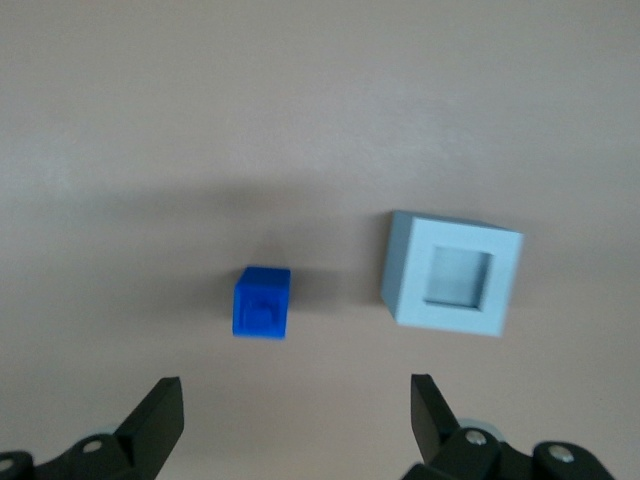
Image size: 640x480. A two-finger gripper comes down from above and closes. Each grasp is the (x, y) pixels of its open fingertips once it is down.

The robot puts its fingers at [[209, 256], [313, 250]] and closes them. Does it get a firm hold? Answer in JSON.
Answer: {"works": false, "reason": "misses"}

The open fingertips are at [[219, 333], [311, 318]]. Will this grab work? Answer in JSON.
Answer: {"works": true}

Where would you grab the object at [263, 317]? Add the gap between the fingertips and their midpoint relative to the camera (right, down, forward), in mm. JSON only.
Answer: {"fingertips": [[226, 300], [301, 305]], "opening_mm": 66, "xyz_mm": [-53, 55, 340]}

